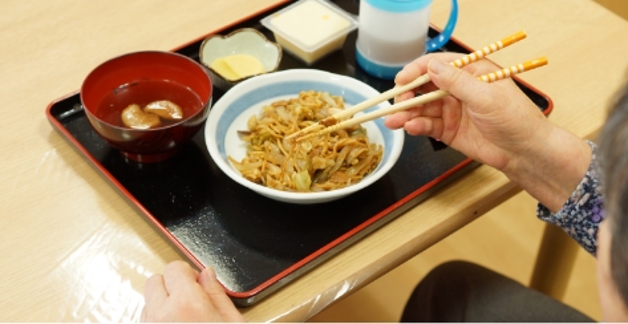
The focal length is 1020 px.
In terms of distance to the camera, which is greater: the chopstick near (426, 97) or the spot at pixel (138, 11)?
the spot at pixel (138, 11)
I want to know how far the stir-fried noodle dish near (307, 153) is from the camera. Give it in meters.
0.87 m
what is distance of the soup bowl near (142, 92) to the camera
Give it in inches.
36 in
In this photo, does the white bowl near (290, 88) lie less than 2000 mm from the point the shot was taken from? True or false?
true
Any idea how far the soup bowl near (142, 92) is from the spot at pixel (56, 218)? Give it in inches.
6 in
